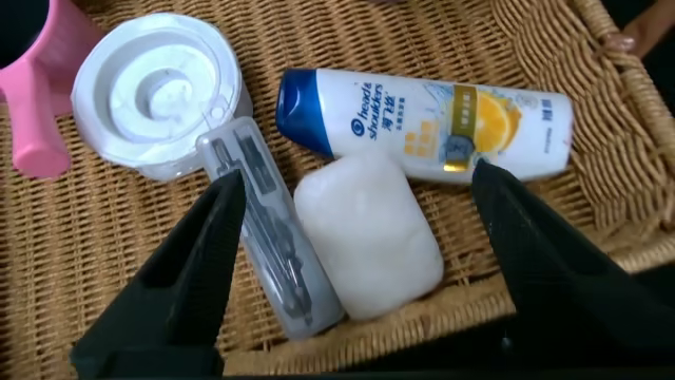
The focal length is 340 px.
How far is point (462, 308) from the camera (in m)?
0.14
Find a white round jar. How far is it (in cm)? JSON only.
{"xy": [157, 90], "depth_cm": 21.7}
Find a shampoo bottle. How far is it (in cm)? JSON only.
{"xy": [422, 116], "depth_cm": 18.8}
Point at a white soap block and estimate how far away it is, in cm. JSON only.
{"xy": [369, 238], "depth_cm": 17.9}
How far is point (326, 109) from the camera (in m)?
0.19
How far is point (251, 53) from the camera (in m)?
0.25
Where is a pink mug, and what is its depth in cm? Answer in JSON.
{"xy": [31, 116], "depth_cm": 17.3}
